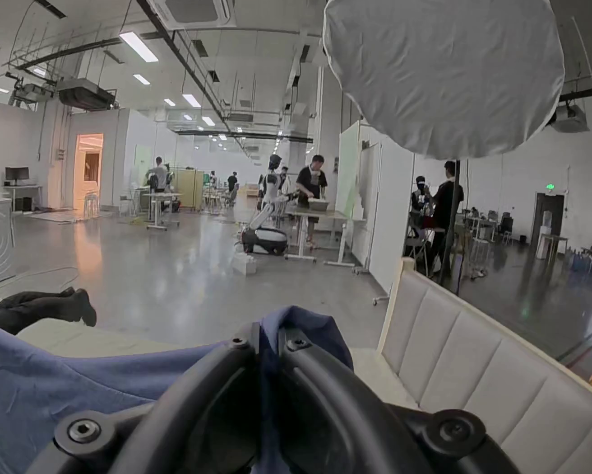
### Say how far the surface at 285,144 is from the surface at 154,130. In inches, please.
About 155.2in, straight-line.

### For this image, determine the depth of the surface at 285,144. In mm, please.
Its depth is about 6771mm.

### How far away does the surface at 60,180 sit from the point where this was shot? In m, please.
Around 4.980m.

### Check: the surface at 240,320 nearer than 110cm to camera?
No

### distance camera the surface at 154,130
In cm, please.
The surface at 154,130 sits about 636.3cm away.

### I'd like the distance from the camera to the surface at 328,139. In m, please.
Estimated at 5.467m.

